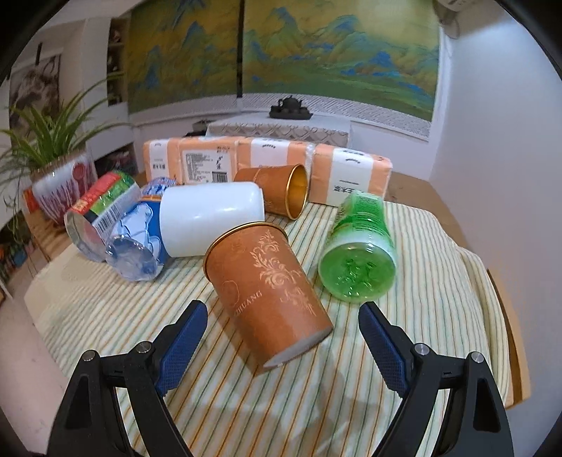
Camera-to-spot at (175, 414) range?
Its depth is about 99 mm.

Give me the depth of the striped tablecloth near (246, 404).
About 114 mm from the camera.

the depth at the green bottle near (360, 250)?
Maybe 153 mm.

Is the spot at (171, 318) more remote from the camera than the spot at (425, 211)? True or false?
False.

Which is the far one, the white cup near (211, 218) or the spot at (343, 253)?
Looks like the white cup near (211, 218).

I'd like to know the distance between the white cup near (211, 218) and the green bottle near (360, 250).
Approximately 128 mm.

